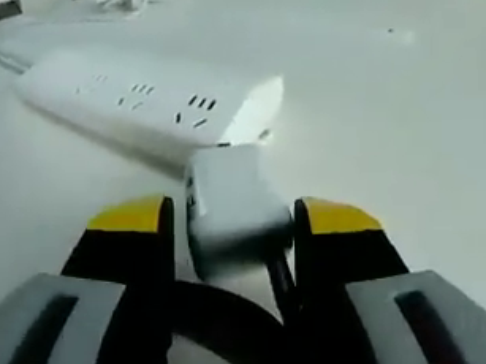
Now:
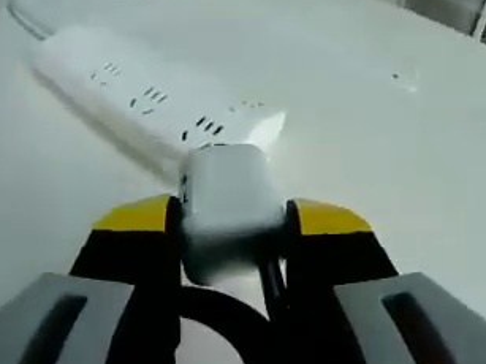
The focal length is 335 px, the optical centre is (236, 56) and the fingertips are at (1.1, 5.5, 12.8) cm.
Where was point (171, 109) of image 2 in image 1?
[161, 98]
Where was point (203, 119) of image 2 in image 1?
[195, 97]
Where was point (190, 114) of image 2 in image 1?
[182, 97]
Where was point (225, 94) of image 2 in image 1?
[215, 73]
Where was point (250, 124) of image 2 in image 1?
[246, 91]
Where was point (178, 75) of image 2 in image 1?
[164, 69]
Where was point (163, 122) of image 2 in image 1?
[155, 112]
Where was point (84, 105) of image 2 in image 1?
[75, 118]
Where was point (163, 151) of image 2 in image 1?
[159, 139]
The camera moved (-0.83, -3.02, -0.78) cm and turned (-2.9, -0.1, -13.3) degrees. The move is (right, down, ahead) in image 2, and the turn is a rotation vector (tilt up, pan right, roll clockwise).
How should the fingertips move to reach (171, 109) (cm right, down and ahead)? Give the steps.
Match in image 1: (161, 98)
Lens distortion: small
Corrected for the turn = (161, 98) rotated by (2.9, 0.1, 13.3) degrees = (156, 63)
Parallax in y = 63 - 109 = -46 px
Pixels from centre = 63 - 56 = 7 px
Depth = (focal length · move down - pixels from centre · move ahead) / parallax = (335 · (-3.02) - 7 · (-0.78)) / (-46) = (-1011.7 - (-5.46)) / (-46) = -1006.24 / (-46) = 21.9 cm
Right of the camera ≈ -4.3 cm
Down from the camera ≈ 3.6 cm
From the fingertips = (right, down, depth) - fingertips = (-4.3, 3.6, 21.9) - (1.1, 5.5, 12.8) = (-5.4, -1.9, 9.1) cm
Between the fingers? no
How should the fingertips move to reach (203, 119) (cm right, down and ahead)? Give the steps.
Match in image 1: (195, 97)
Lens distortion: small
Corrected for the turn = (195, 97) rotated by (2.9, 0.1, 13.3) degrees = (189, 70)
Parallax in y = 70 - 119 = -49 px
Pixels from centre = 70 - 56 = 14 px
Depth = (focal length · move down - pixels from centre · move ahead) / parallax = (335 · (-3.02) - 14 · (-0.78)) / (-49) = (-1011.7 - (-10.92)) / (-49) = -1000.78 / (-49) = 20.4 cm
Right of the camera = (x - centre x) · depth / focal length = (203 - 236) · 20.4 / 335 = -2.0 cm
Down from the camera = (y - centre y) · depth / focal length = (119 - 56) · 20.4 / 335 = 3.8 cm
From the fingertips = (right, down, depth) - fingertips = (-2.0, 3.8, 20.4) - (1.1, 5.5, 12.8) = (-3.1, -1.7, 7.6) cm
Between the fingers? no
